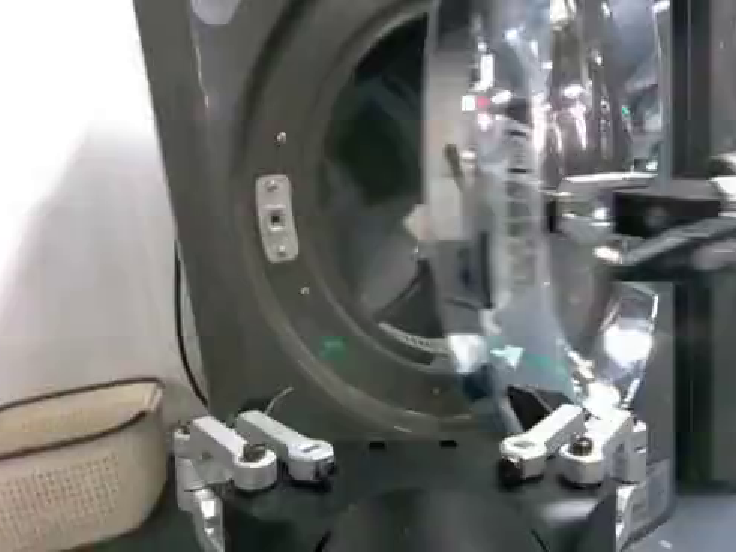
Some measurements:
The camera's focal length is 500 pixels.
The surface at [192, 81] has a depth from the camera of 43.9 cm.
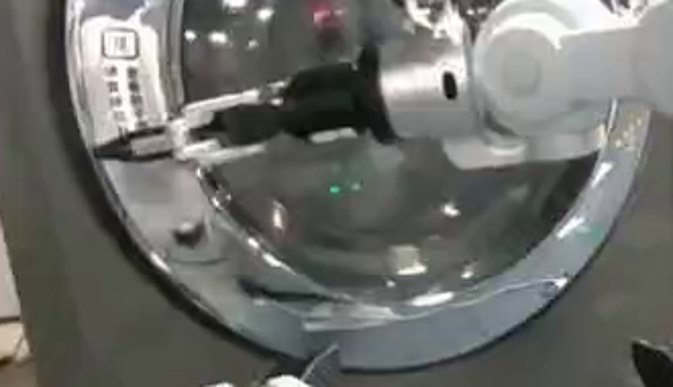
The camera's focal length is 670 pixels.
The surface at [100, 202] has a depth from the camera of 56.1 cm.
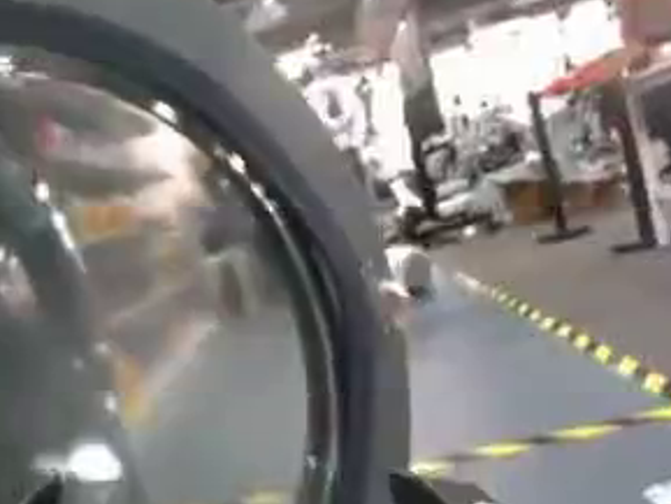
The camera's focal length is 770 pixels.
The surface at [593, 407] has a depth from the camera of 196.7 cm.
